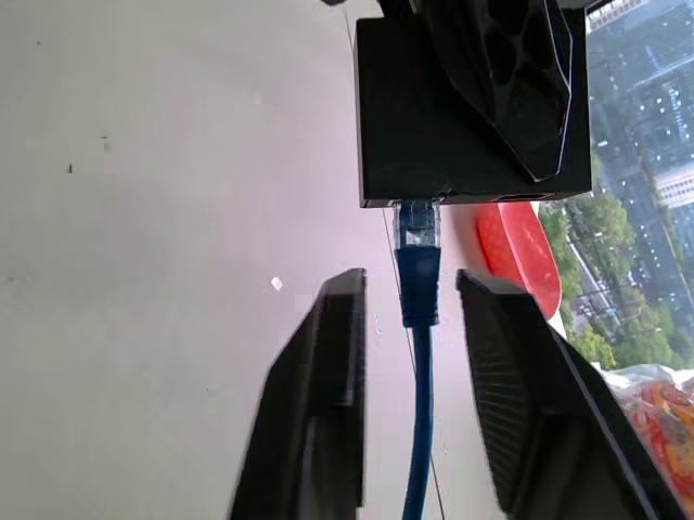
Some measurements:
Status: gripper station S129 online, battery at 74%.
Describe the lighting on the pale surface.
Soft daylight, slightly pinkish near the middle

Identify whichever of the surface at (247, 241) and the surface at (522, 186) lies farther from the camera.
The surface at (247, 241).

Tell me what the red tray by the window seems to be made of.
Plastic

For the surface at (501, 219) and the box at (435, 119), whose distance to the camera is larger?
The surface at (501, 219).

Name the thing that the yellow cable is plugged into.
The cable is blue, not yellow; it's plugged into a black box.

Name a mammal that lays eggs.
The platypus is a mammal that lays eggs.

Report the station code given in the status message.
The station code is S129.

